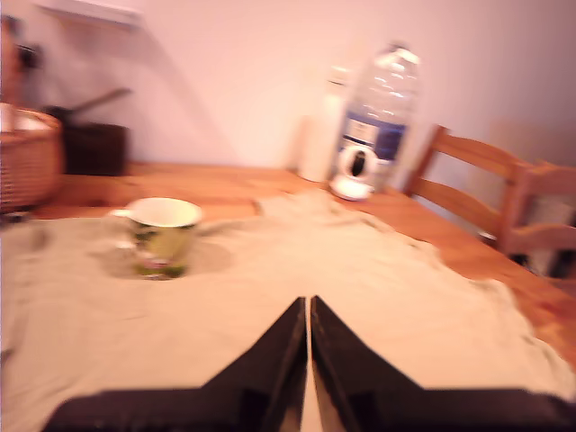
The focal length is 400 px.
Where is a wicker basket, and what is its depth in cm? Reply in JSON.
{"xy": [31, 153], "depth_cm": 55.9}
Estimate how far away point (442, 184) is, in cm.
108.1
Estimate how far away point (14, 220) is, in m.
0.526
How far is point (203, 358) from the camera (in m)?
0.402
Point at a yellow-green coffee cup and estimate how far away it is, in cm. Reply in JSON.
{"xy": [168, 245], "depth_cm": 48.2}
